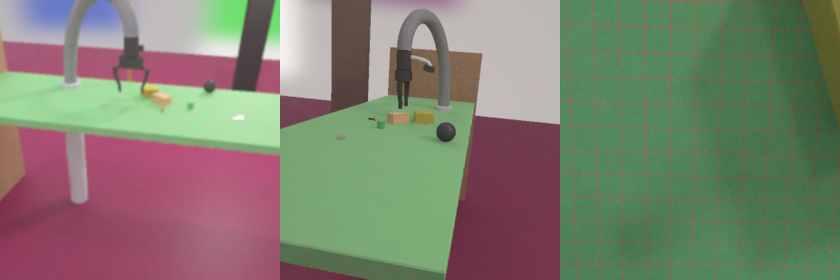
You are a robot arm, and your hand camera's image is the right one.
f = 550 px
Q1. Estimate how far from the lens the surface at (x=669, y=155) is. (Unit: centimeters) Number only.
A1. 18.6

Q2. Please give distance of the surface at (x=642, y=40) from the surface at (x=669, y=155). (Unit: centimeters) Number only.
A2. 3.8

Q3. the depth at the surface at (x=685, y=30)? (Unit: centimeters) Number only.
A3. 17.7

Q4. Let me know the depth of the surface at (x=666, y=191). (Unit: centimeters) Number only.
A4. 18.9

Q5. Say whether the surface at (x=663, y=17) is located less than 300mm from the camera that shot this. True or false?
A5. true

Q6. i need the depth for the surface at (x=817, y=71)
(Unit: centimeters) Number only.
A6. 17.9

